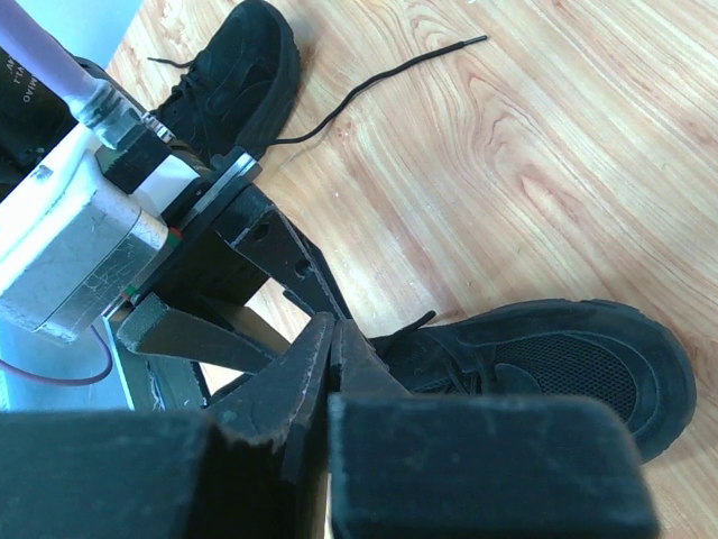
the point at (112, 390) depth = 59.4 cm
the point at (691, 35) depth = 26.2 cm
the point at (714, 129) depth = 25.3 cm
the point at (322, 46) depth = 42.9 cm
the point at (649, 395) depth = 21.1 cm
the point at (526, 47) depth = 31.7 cm
